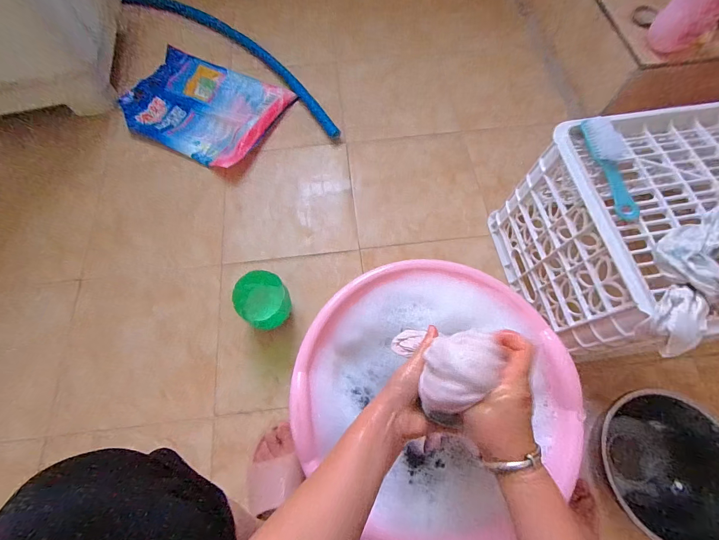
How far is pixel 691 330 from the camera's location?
0.359 m

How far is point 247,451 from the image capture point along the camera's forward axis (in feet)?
1.838

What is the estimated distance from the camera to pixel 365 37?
0.999m

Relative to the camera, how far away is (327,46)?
989 millimetres

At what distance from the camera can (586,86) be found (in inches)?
32.83

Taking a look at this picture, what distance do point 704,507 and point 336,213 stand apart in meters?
0.799

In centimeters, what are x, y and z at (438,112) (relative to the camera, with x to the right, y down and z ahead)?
(21.4, -42.4, 86.6)

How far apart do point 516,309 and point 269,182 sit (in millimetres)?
603

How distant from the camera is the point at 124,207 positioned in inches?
30.22

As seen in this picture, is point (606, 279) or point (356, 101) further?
point (356, 101)

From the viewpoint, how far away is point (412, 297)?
1.673ft

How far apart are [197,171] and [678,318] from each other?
92.6 centimetres

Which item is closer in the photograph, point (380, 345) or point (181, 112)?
point (380, 345)

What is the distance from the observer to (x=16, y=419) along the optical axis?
66.2cm

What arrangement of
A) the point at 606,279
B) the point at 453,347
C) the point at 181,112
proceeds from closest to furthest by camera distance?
the point at 453,347
the point at 606,279
the point at 181,112

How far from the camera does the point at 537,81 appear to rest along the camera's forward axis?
0.902 meters

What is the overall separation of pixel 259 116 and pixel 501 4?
2.782ft

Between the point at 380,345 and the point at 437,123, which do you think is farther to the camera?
the point at 437,123

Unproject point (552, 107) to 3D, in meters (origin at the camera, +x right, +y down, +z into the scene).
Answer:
(0.517, -0.433, 0.861)

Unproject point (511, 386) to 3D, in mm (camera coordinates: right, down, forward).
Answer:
(132, 101, 279)

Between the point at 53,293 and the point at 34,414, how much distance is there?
10.10 inches

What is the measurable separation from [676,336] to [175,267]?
822 millimetres

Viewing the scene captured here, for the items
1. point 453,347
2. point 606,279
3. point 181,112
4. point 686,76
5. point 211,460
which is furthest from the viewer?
point 181,112
